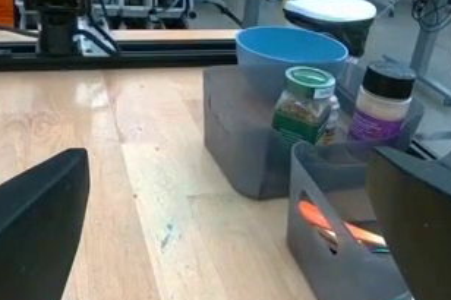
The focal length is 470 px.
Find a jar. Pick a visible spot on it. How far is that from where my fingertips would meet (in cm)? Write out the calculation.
Where the fingertips would meet: pixel (225, 164), depth ~ 10.9 cm
Jar: pixel (384, 98), depth ~ 43.8 cm
Forward = object depth - fingertip depth = 43.8 - 10.9 = 32.9 cm
Right of the fingertips ~ 17.9 cm
Down from the fingertips ~ -0.5 cm
Total distance = sqrt(forward**2 + right**2 + down**2) = sqrt(32.9**2 + 17.9**2 + (-0.5)**2) = 37.5 cm
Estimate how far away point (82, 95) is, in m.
0.61
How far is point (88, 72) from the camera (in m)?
0.69
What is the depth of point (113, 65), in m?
0.70
